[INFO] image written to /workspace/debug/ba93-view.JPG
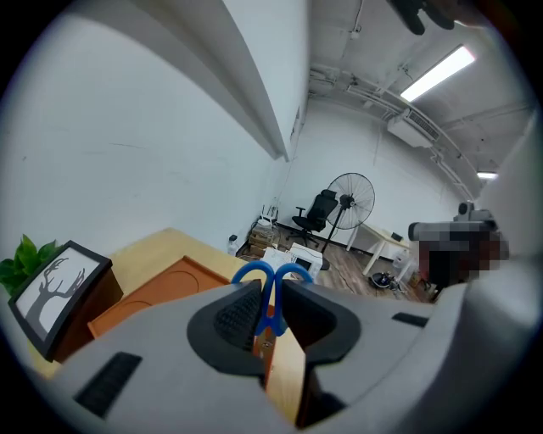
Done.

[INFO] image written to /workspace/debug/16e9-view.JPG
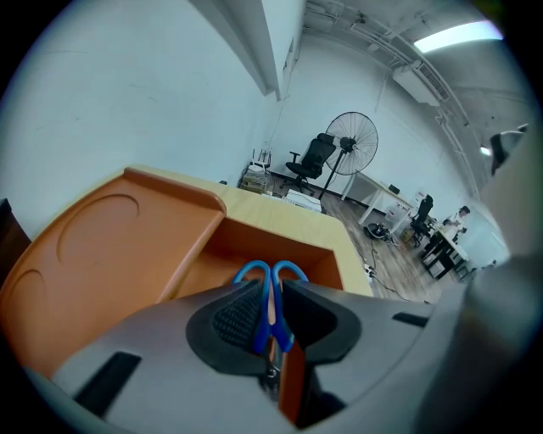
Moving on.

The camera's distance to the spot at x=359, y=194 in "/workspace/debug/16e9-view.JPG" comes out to 287 cm.
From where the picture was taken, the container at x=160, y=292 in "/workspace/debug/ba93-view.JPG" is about 18 cm away.
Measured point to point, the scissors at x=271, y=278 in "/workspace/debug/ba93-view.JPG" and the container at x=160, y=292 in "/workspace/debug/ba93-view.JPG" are 24 cm apart.
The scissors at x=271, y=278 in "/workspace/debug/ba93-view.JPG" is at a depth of 10 cm.
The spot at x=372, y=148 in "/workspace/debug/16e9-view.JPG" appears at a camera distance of 133 cm.
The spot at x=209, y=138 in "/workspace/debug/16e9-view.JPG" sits 66 cm from the camera.
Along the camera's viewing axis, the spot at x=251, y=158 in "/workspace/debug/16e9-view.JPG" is 194 cm out.
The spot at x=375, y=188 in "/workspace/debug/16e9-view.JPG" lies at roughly 270 cm from the camera.
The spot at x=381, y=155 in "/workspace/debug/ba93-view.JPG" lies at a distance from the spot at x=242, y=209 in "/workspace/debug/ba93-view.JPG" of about 340 cm.
